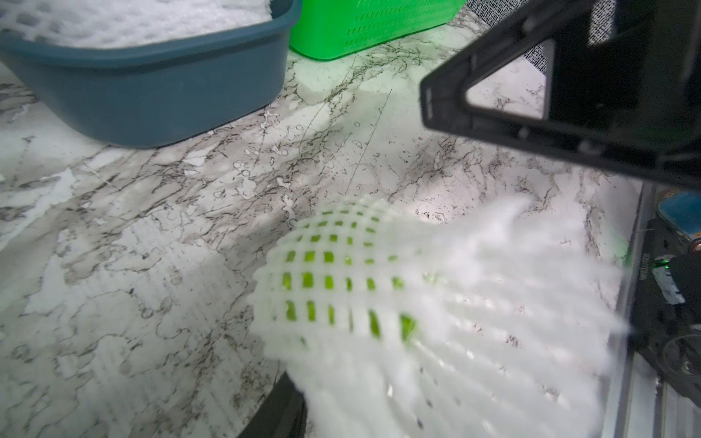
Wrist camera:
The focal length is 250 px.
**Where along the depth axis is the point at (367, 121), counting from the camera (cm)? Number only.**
22.6

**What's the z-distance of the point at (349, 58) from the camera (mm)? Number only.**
260

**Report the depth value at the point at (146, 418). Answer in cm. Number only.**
10.3

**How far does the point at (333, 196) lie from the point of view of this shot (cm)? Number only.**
18.0

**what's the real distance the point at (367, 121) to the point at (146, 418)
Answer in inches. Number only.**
9.0

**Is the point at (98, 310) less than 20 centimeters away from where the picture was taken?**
yes

